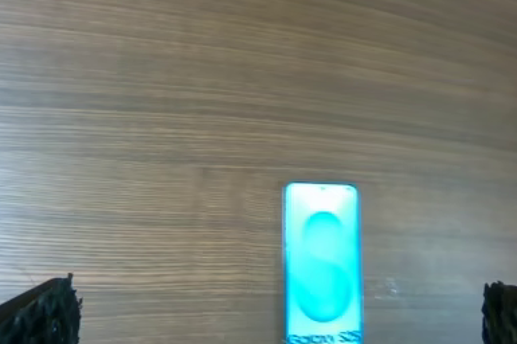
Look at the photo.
To be level with the phone at x=320, y=203, the gripper must still advance 26.2 centimetres.
From the hand's current position, the phone at x=320, y=203 is to the right.
